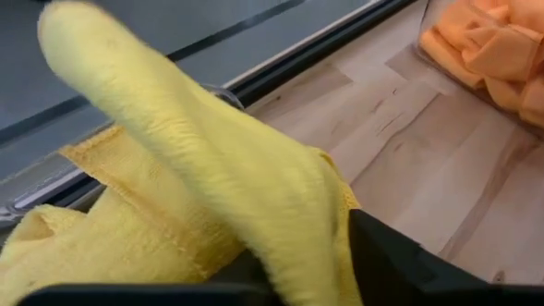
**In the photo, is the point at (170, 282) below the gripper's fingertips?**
Yes.

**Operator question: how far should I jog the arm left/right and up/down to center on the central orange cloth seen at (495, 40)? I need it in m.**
Just 0.187m to the right and 0.076m up.

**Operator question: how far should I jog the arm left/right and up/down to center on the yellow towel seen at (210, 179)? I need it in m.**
Just 0.035m to the left and 0.024m up.

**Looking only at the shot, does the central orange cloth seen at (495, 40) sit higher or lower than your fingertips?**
The central orange cloth seen at (495, 40) is higher in the shot.

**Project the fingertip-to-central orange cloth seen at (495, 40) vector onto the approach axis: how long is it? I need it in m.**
Estimated 0.228m.

